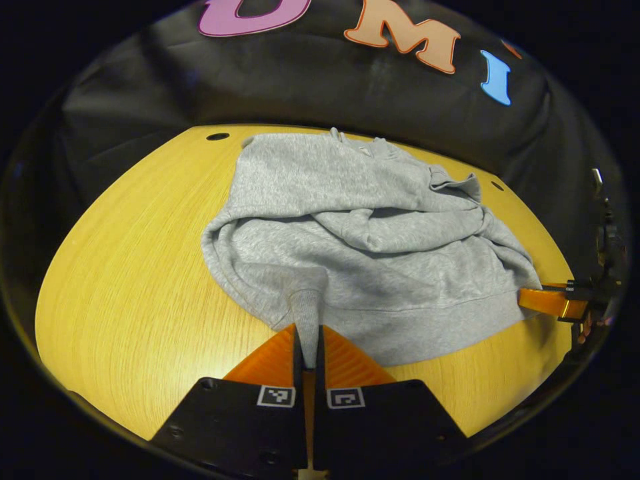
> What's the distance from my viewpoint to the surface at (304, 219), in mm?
I'd estimate 218 mm.
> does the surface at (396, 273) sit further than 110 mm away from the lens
yep
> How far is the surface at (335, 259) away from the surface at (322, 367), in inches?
That's roughly 4.1 in.
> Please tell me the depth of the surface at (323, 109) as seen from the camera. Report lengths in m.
0.449 m, roughly.
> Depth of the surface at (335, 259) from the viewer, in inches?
I'd estimate 7.0 in.
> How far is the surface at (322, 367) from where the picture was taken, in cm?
Depth: 8.8 cm.
